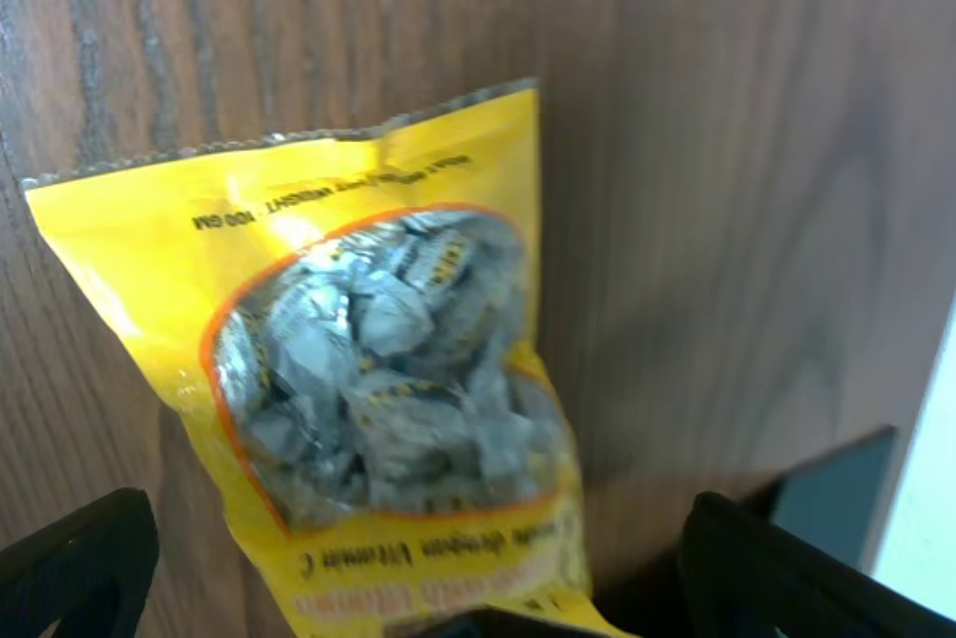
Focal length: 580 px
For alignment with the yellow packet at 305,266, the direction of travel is left.
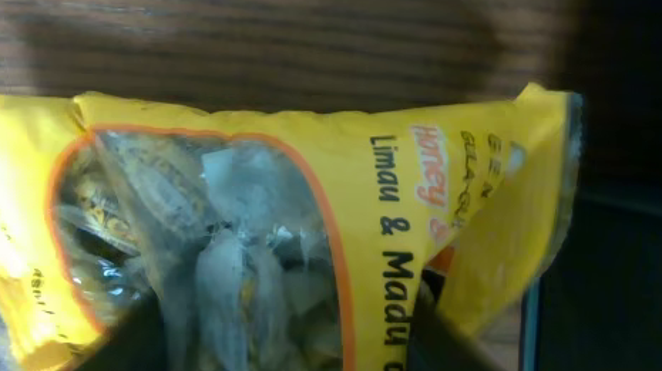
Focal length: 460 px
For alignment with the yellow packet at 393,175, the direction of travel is right.
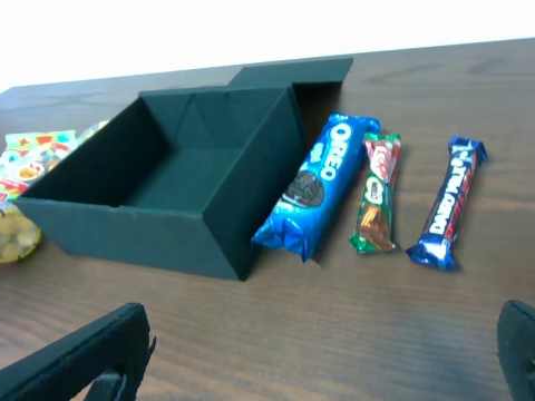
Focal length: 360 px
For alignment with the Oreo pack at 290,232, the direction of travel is left.
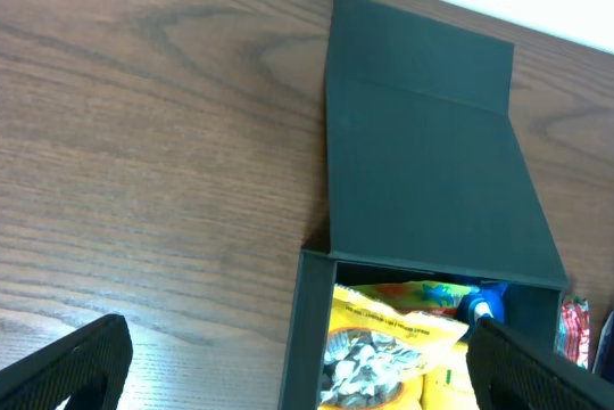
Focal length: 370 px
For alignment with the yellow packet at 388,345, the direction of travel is right.
